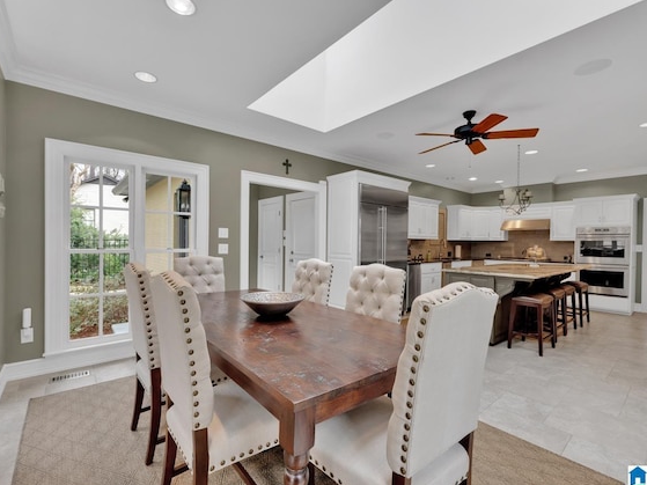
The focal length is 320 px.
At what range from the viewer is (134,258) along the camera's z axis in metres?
3.28

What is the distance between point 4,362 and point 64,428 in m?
1.22

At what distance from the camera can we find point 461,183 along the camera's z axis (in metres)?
7.46

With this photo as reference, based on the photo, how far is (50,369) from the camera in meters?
2.83

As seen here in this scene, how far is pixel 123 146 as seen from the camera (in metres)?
3.16

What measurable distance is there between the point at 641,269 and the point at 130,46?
823cm

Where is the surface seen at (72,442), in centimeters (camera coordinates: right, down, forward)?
(-149, 119, 187)

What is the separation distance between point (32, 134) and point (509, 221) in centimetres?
805

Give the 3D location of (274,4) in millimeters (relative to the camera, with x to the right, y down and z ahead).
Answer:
(-294, -1443, 1917)

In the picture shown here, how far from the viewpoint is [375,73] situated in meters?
3.35

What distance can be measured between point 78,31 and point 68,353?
267 cm

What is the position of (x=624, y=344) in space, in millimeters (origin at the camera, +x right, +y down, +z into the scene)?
(3733, 1264, 3920)

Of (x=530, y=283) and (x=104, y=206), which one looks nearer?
(x=104, y=206)

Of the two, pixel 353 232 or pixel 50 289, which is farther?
pixel 353 232

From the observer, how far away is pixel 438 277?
6.40 metres

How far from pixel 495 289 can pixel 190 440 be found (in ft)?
12.2

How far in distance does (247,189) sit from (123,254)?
156 cm

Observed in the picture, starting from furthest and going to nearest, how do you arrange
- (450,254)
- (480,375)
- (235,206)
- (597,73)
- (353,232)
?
1. (450,254)
2. (353,232)
3. (235,206)
4. (597,73)
5. (480,375)

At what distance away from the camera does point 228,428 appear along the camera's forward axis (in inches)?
49.0

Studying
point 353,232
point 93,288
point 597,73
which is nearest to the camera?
point 597,73

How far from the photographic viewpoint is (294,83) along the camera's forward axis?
3678 millimetres

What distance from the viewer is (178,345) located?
1.15m

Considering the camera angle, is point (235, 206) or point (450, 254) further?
point (450, 254)
